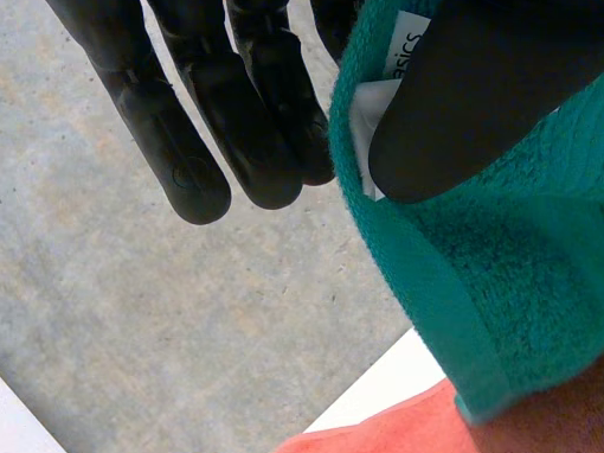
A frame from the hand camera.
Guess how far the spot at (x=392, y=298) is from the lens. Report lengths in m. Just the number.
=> 0.627
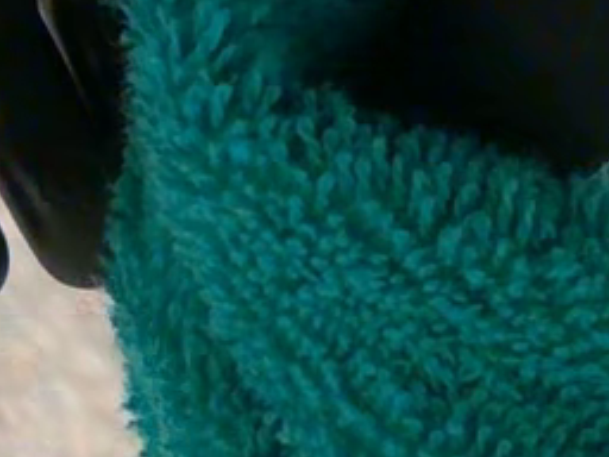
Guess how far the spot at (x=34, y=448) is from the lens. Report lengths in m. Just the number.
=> 0.644
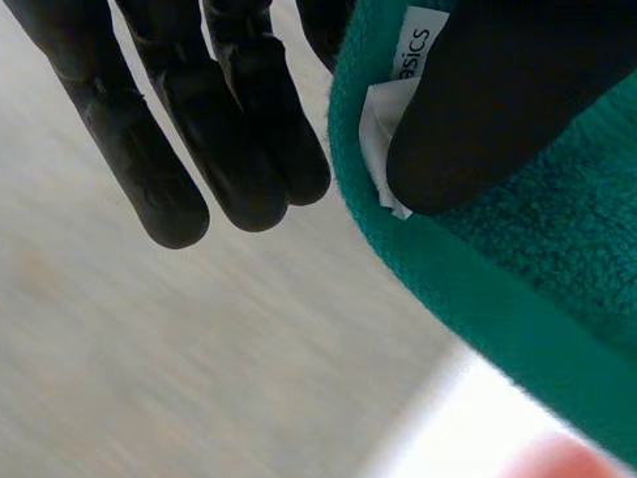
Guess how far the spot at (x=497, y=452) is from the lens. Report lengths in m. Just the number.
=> 0.421
